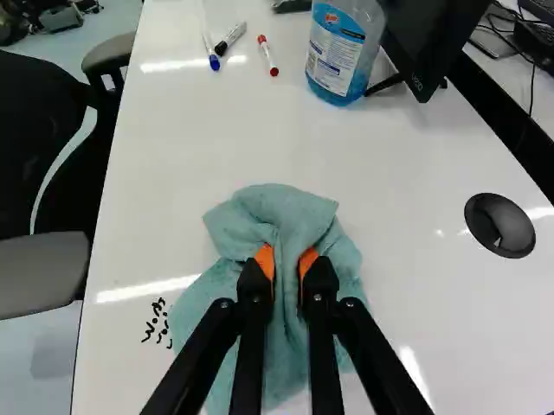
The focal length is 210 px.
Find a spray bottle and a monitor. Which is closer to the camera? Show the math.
Spray bottle: pixel (340, 55), depth ≈ 28.6 cm
Monitor: pixel (437, 39), depth ≈ 25.1 cm
Compare the depths: 25.1 < 28.6
Closer to the camera: monitor
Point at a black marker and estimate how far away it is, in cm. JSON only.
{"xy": [231, 39], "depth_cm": 42.1}
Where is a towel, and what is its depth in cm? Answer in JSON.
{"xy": [253, 218], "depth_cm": 20.3}
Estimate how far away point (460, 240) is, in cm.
24.9
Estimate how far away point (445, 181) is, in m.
0.286
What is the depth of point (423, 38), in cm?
27.1
